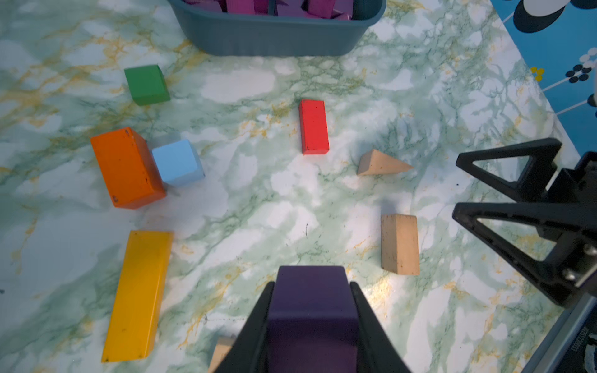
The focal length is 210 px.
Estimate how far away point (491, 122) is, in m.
0.356
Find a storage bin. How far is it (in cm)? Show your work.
Location: (275, 35)
Edges: (181, 28), (367, 28)
Span in pixels = 367 - 181 = 186 px
True span ≈ 20.4 cm
Distance from the camera = focal length * true span / span in pixels = 210 * 20.4 / 186 = 23.0 cm
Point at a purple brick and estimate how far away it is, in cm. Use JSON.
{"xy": [312, 310], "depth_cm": 7.1}
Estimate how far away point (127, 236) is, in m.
0.188
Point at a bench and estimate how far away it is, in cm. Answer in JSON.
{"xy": [290, 200], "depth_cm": 23.6}
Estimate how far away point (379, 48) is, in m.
0.321
